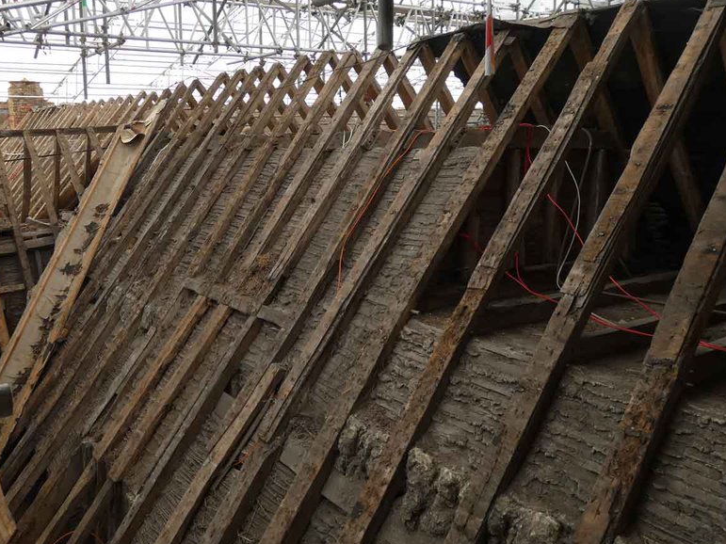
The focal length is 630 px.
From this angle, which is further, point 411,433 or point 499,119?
point 499,119

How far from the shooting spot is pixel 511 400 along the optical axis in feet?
8.29

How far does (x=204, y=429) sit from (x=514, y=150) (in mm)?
2378

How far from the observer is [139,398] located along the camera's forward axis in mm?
4087

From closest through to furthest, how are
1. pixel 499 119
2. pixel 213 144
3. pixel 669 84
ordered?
pixel 669 84 → pixel 499 119 → pixel 213 144

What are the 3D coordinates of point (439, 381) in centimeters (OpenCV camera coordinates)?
(31, 45, 269)

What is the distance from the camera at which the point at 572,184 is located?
389cm

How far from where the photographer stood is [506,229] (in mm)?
2883

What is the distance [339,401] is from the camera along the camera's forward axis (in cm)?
297

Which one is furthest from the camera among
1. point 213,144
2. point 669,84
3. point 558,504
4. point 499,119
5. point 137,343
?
point 213,144

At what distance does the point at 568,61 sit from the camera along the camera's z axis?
12.2ft

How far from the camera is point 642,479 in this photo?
83.4 inches

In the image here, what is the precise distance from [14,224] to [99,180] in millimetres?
1376

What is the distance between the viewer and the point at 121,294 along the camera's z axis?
538 centimetres

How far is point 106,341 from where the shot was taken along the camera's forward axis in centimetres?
513

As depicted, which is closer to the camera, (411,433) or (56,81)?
(411,433)

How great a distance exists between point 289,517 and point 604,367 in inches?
56.0

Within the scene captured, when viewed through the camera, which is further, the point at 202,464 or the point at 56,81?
the point at 56,81

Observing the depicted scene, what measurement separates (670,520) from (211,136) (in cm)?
511

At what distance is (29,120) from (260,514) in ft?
52.7

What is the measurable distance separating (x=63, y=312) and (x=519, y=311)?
445cm

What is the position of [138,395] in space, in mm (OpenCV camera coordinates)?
(-1485, 815, 4092)

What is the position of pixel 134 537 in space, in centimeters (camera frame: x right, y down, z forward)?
(-127, 146, 348)
